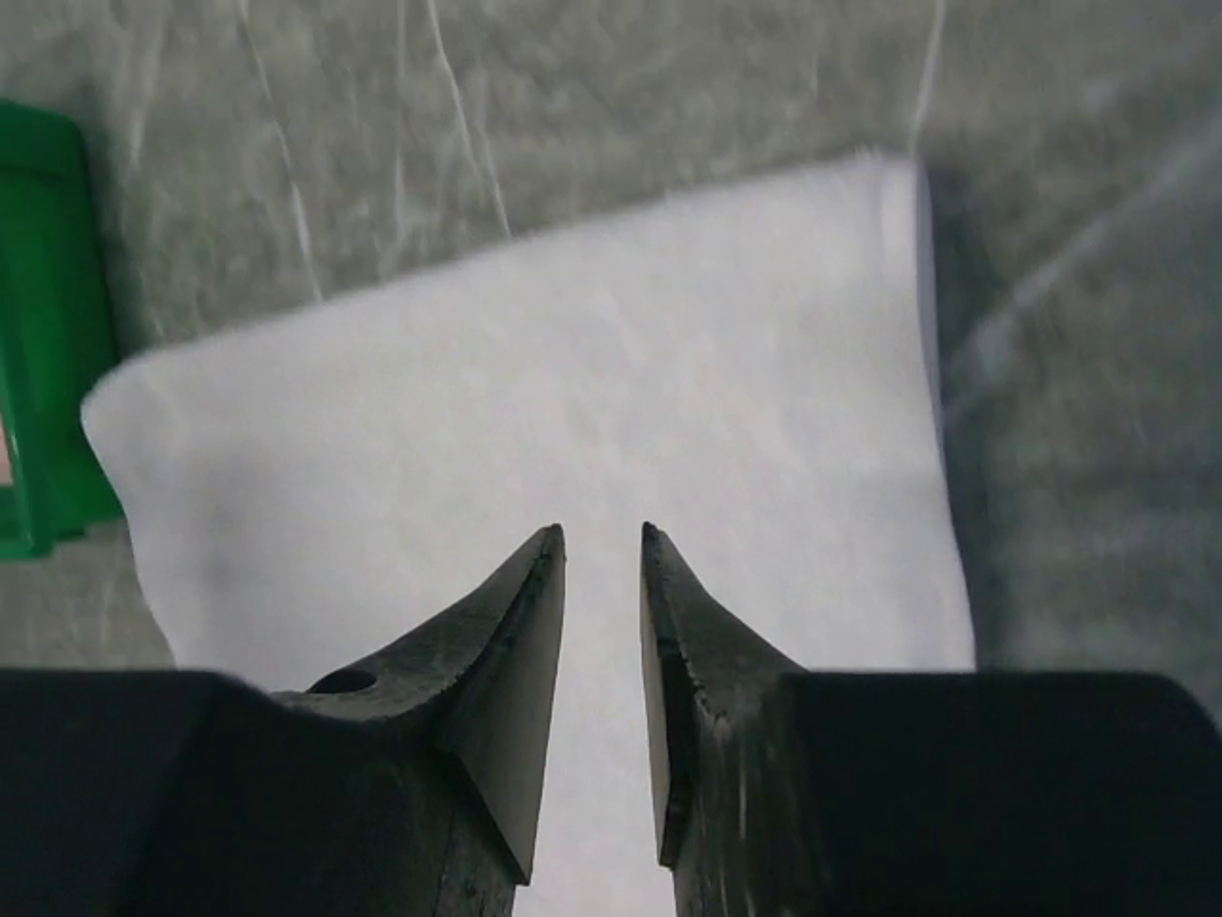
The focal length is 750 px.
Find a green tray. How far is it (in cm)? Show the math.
Location: (58, 339)
Endpoints: (60, 117), (60, 539)
Span in the image = 539 − 117 = 422 px
Physical span ≈ 22.4 cm
Distance = focal length × physical span / span in the image = 750 × 22.4 / 422 = 39.8 cm
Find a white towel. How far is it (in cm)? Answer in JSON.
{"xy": [707, 363], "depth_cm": 24.6}
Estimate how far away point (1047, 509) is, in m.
0.203
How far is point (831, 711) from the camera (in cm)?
3.3
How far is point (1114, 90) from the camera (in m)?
0.184
